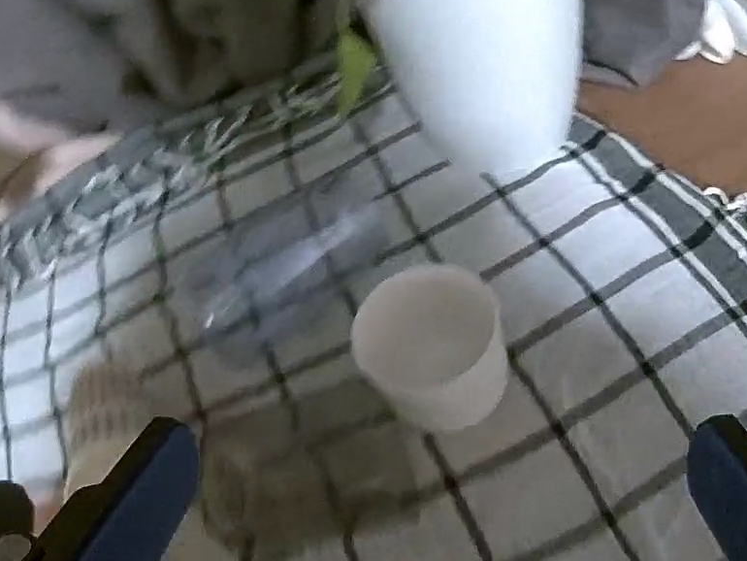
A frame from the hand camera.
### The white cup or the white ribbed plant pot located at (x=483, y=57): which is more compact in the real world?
The white cup.

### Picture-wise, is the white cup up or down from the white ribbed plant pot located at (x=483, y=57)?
Down.

